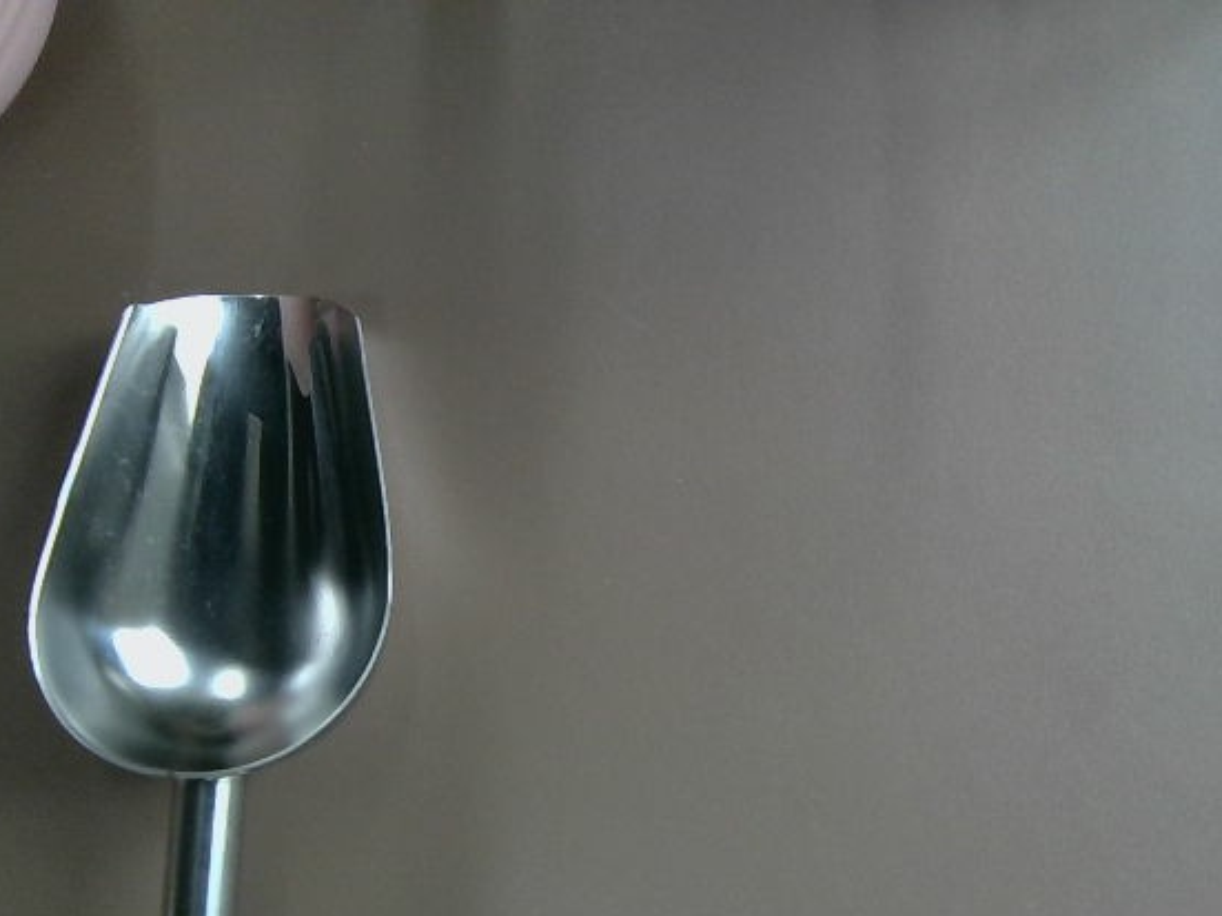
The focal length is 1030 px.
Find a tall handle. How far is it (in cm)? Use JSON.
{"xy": [205, 803], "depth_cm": 27.5}
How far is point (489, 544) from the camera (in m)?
0.326
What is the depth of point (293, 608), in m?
0.303
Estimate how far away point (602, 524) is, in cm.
32.8
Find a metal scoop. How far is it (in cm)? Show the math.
Location: (209, 608)
Edge pixels: (30, 620), (340, 710)
Span in pixels = sqrt((340 - 30)^2 + (710 - 620)^2) = 323 px
True span: about 8.7 cm
Depth = focal length * true span / span in pixels = 1030 * 8.7 / 323 = 27.7 cm
